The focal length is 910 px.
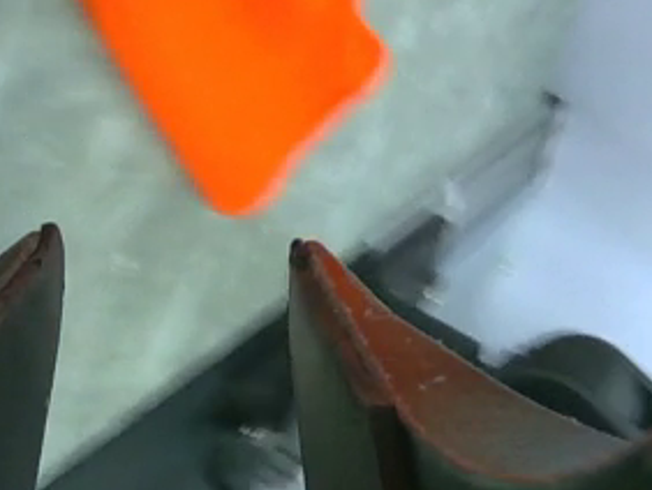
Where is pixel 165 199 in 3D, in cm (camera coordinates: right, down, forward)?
(-5.1, -1.4, 28.2)

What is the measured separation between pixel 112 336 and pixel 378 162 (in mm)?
173

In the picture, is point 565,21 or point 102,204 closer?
point 102,204

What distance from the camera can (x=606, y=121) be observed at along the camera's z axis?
2.151 ft

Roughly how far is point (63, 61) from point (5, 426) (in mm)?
127

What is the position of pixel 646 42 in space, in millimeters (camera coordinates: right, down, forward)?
(211, -135, 618)

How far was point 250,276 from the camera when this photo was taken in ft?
1.188

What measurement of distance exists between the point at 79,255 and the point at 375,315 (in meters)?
0.165

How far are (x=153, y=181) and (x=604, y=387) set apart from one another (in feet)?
0.747

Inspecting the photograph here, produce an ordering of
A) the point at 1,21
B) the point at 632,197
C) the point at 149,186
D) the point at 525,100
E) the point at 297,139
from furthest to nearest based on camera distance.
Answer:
1. the point at 632,197
2. the point at 525,100
3. the point at 297,139
4. the point at 149,186
5. the point at 1,21

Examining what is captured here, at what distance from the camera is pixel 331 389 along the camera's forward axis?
100mm

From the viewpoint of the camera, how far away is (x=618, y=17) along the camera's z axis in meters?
0.620

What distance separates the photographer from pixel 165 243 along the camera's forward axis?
295 millimetres

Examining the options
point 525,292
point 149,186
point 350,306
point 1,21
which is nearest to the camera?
point 350,306

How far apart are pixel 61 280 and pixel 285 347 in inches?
10.43

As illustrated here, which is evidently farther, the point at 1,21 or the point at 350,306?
the point at 1,21

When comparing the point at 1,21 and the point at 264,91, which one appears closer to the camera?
the point at 1,21

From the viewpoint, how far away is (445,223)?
53.5 centimetres

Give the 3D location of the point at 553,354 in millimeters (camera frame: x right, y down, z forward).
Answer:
(98, 47, 416)

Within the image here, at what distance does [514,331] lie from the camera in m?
0.763

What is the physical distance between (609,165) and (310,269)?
1.900ft

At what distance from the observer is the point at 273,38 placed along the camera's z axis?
266 mm

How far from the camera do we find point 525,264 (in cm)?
73.5
